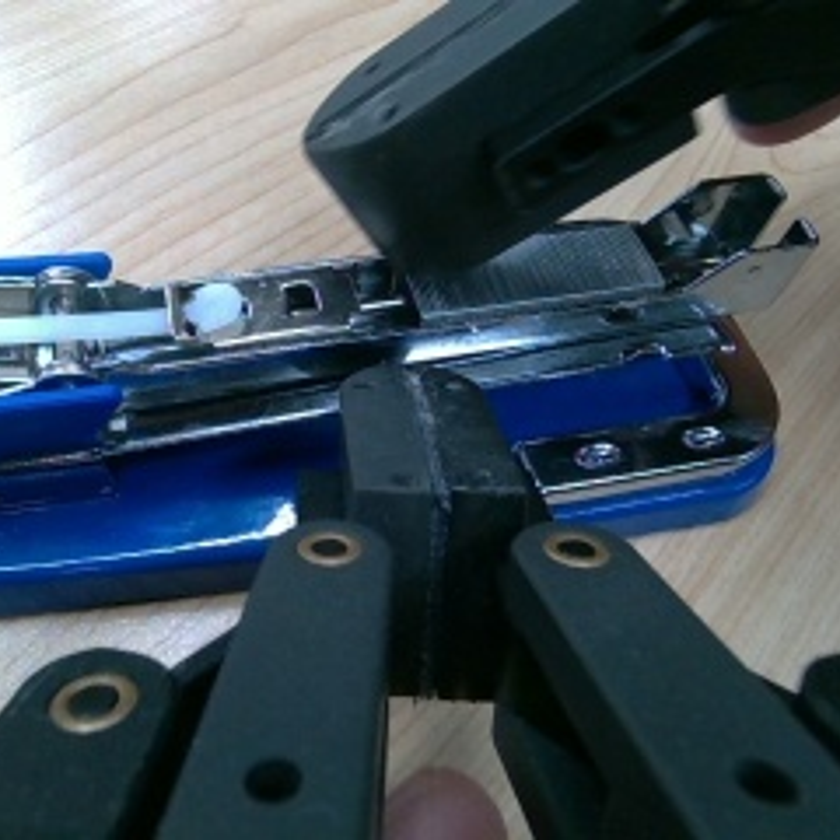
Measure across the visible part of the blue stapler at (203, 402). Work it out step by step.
Real size ≈ 4.4 cm
Edge pixels: (192, 282), (221, 588)
Size in the image = √((221 − 192)² + (588 − 282)²) = 307 px
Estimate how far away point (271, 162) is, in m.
0.170
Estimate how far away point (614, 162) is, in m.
0.084
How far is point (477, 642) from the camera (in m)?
0.066
